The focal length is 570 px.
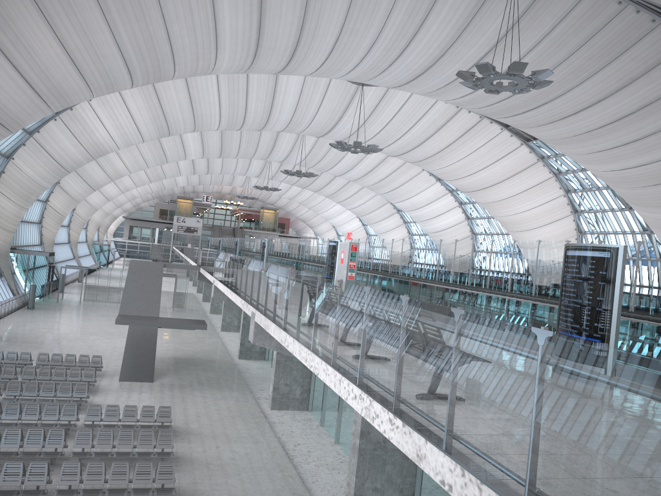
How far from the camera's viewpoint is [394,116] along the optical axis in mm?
46386

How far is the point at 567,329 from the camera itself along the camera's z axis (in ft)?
26.4

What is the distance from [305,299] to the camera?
8543 millimetres

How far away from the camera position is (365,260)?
24.4 m

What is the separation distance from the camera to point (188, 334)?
3875cm

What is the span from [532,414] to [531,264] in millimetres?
10794

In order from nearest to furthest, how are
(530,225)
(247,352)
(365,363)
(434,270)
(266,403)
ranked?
(365,363)
(434,270)
(266,403)
(247,352)
(530,225)

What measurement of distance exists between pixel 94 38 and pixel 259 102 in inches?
803

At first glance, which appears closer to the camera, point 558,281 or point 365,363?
point 365,363

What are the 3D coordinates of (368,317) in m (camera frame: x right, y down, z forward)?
(0.39, 0.72, 5.96)

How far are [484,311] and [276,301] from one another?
475 cm

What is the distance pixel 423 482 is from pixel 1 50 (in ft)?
73.4

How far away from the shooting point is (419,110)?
4551 centimetres

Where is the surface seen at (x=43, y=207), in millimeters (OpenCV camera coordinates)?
(-29069, -4087, 57994)

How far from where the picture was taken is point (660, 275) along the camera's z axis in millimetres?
9987

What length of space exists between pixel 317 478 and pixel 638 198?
33.0 meters

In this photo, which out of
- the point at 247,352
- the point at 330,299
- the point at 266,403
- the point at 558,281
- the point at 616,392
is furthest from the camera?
the point at 247,352

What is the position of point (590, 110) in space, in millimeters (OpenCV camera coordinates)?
(14978, -7908, 33001)

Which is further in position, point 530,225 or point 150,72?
point 530,225

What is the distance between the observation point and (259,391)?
2581 centimetres

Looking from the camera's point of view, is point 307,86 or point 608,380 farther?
point 307,86

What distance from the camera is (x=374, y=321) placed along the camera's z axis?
5780 millimetres

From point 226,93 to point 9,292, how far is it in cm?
2218
